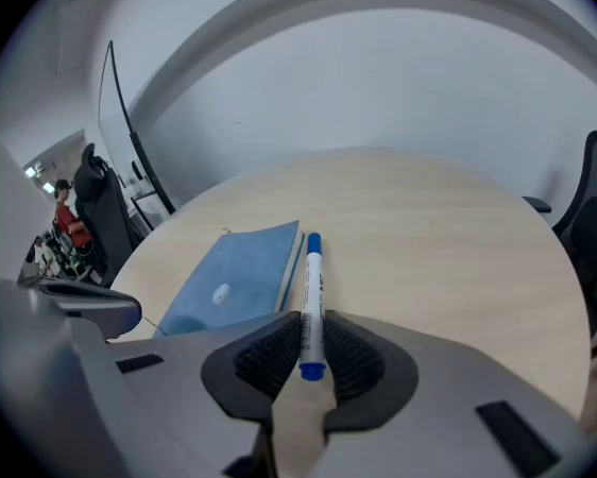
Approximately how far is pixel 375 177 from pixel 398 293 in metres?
0.28

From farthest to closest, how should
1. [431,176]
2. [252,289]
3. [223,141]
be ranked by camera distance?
1. [223,141]
2. [431,176]
3. [252,289]

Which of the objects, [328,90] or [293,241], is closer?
[293,241]

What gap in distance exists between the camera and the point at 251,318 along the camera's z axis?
0.14 m

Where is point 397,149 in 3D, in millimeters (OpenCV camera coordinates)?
(362, -331, 477)

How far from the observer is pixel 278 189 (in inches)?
15.56

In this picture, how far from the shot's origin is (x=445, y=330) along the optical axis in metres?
0.09

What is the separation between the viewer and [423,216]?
7.33 inches

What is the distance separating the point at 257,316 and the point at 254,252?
0.09 meters

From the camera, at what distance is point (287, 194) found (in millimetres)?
351

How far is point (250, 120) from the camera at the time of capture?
71.1 centimetres

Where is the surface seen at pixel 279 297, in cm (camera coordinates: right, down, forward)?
(-1.8, 5.6, 14.7)

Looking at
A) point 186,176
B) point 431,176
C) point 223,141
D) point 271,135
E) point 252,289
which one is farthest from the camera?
point 186,176

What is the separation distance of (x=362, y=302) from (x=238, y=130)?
1.00 metres

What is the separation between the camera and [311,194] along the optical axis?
0.32 m

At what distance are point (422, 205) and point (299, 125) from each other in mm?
687

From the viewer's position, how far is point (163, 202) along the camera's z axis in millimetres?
710

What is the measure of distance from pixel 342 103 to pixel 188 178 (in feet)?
4.28

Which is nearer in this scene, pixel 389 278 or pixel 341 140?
pixel 389 278

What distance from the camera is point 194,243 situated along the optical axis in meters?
0.30

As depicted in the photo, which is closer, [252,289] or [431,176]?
[252,289]

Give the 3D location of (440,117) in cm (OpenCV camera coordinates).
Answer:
(55.5, -48.2, 39.5)

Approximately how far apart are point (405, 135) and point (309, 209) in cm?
61.2
